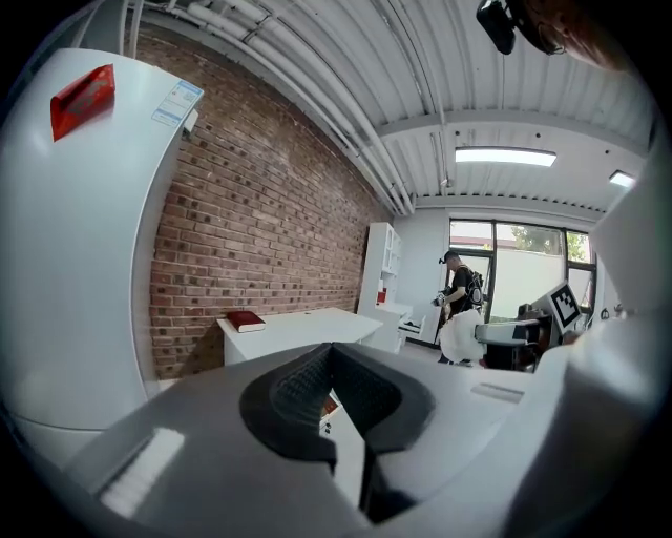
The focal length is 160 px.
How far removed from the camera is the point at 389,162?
1.63 meters

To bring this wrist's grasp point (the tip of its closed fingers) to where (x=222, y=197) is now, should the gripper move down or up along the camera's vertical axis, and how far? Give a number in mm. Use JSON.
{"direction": "up", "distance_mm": 459}

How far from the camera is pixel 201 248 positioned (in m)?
0.72

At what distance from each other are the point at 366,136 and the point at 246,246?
1819 mm

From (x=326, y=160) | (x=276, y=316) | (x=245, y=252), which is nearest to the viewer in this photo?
(x=245, y=252)

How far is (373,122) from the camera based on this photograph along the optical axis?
1.47 meters

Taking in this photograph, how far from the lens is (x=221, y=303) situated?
83.9cm

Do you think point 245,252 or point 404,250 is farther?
point 404,250

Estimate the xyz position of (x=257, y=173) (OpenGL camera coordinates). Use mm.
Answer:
(-495, 625, -923)

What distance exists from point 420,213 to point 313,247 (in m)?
2.75

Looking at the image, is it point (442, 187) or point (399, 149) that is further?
point (442, 187)

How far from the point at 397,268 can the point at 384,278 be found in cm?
37.1

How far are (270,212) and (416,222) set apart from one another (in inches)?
118.97

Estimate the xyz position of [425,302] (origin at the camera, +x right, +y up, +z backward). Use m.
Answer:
(1.798, -0.678, -2.718)

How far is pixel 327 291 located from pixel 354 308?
74.6 centimetres

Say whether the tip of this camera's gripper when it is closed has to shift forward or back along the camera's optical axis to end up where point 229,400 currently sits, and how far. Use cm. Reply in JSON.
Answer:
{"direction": "back", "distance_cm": 7.0}

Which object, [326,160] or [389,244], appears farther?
[389,244]

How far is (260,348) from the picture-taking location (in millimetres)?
653

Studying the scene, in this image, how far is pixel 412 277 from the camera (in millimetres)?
2918

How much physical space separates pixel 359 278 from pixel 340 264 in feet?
1.80

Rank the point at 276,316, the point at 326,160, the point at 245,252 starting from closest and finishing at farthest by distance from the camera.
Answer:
the point at 245,252 → the point at 276,316 → the point at 326,160

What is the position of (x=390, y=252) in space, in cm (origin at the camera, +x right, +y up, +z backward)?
(86.1, 20.4, -223.5)

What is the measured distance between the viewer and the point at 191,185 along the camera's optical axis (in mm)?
627

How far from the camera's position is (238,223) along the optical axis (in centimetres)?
88.1

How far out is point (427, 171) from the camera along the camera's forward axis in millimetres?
2140

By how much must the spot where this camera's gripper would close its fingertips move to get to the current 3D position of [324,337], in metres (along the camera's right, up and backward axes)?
(-0.047, -0.383, -0.808)

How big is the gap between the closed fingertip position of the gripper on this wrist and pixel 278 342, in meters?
0.78
